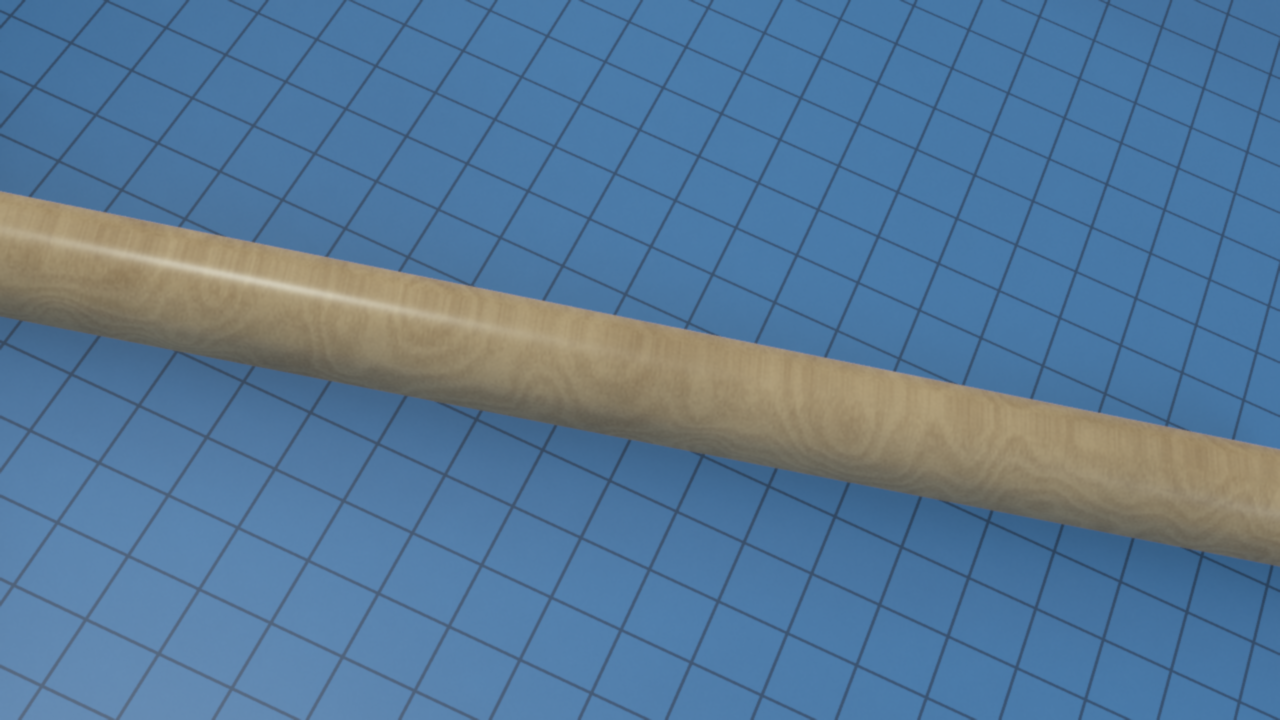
z offset the point at x=1079, y=63 from the point at x=1163, y=519: 9.7 cm
the point at x=541, y=323 distance from viewpoint: 40.9 cm
3D dist the point at x=668, y=355 to the point at x=1079, y=63: 16.9 cm
camera proximity the point at x=684, y=109 vs the point at x=668, y=355: the point at x=668, y=355
